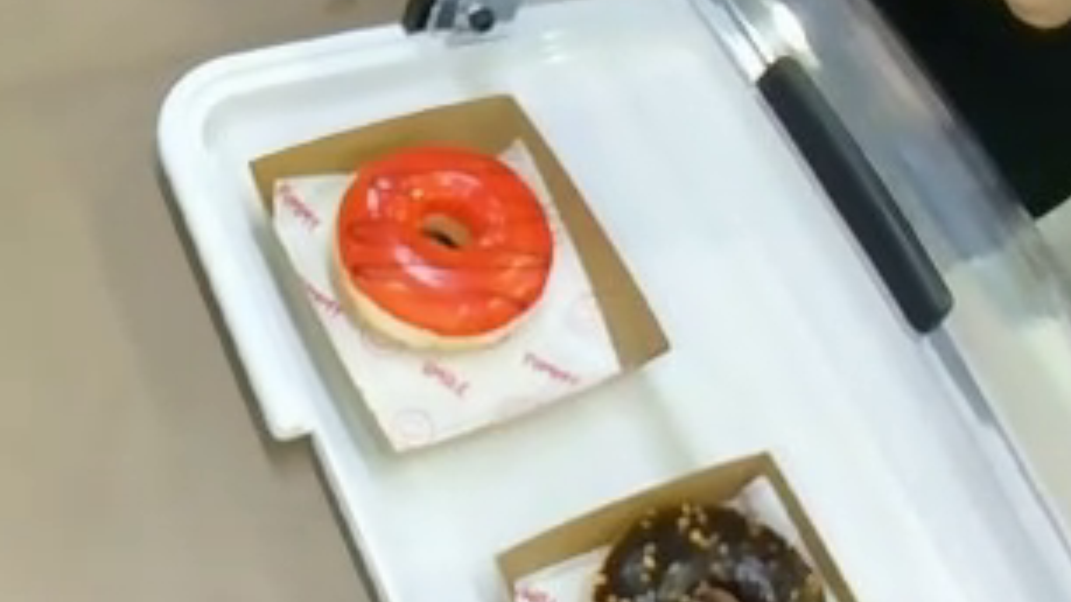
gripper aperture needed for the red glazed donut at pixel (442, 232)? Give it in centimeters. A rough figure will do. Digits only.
9

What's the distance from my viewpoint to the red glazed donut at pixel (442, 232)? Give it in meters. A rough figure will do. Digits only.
0.51

